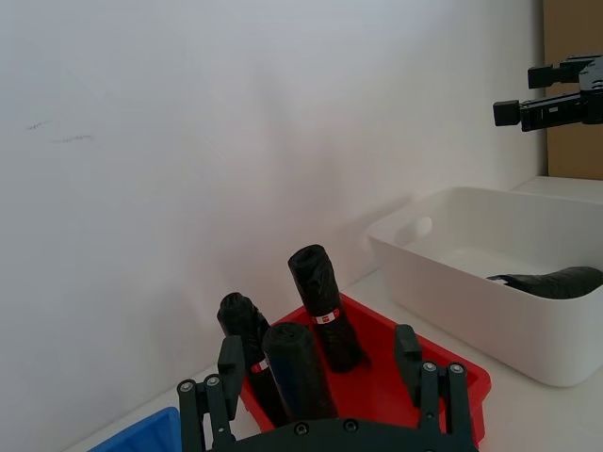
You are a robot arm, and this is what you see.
[request] The surface at <565, 260> or the surface at <331, 227>: which one is farther away from the camera?
[reply] Of the surface at <565, 260> and the surface at <331, 227>, the more distant from the viewpoint is the surface at <331, 227>.
[request] Depth reading at the surface at <303, 18>?
[reply] From where the picture was taken, the surface at <303, 18> is about 51.6 cm away.
[request] If you measured straight from the surface at <303, 18> to the surface at <483, 46> with a ruler, what would you get?
[reply] A string stretched from the surface at <303, 18> to the surface at <483, 46> would measure 38.3 cm.
[request] Quick one: the surface at <483, 46> nearer the lens than the surface at <91, 183>?
[reply] No.
[request] Find the depth of the surface at <111, 196>.
[reply] The surface at <111, 196> lies at roughly 44.1 cm from the camera.
[request] Give me the direct distance from the surface at <91, 183> to the surface at <512, 120>.
[reply] Measured in 3D, the distance from the surface at <91, 183> to the surface at <512, 120> is 43.5 cm.
